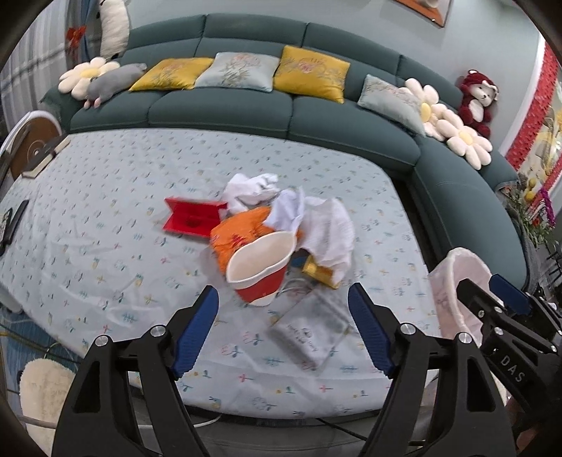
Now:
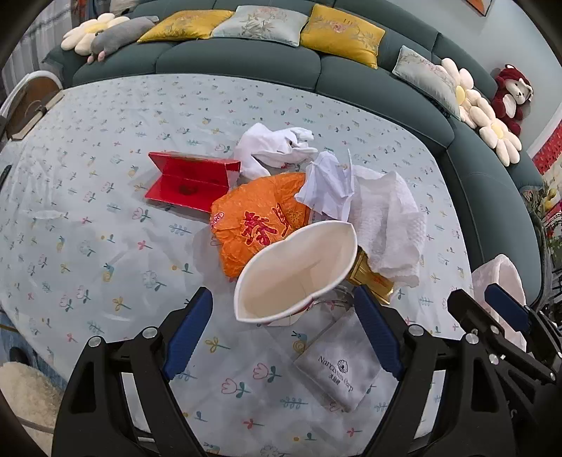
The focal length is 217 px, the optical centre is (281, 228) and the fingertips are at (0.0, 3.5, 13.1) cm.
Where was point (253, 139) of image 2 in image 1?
[235, 186]
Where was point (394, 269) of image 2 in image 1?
[331, 260]
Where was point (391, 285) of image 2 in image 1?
[332, 273]
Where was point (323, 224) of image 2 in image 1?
[274, 234]
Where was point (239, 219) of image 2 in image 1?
[229, 238]
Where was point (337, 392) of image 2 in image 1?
[303, 349]
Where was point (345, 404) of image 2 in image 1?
[311, 360]
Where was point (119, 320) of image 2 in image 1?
[149, 310]
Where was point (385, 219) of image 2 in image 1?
[328, 231]
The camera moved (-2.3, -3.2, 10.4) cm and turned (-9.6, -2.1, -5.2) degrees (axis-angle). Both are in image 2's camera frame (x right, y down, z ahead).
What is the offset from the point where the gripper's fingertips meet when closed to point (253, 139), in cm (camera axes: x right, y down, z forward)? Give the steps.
Match in image 1: (235, 186)
Lens distortion: small
Corrected for the turn = (235, 186) rotated by (9.6, 2.1, 5.2) degrees = (247, 143)
Shift in x = 247 - 253 = -6 px, too small to triangulate
Estimated depth ≈ 23.6 cm
Right of the camera ≈ -3.3 cm
Down from the camera ≈ -10.4 cm
From the fingertips = (right, down, depth) - fingertips = (-3.3, -10.4, 23.6) - (0.0, 3.5, 13.1) = (-3.3, -13.9, 10.5) cm
Between the fingers? no
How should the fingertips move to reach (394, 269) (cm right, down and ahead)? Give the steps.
Match in image 1: (331, 260)
Lens distortion: too large to triangulate
Estimated depth ≈ 15.8 cm
Right of the camera ≈ 9.2 cm
Down from the camera ≈ 3.3 cm
From the fingertips = (right, down, depth) - fingertips = (9.2, 3.3, 15.8) - (0.0, 3.5, 13.1) = (9.2, -0.2, 2.7) cm
Between the fingers? no
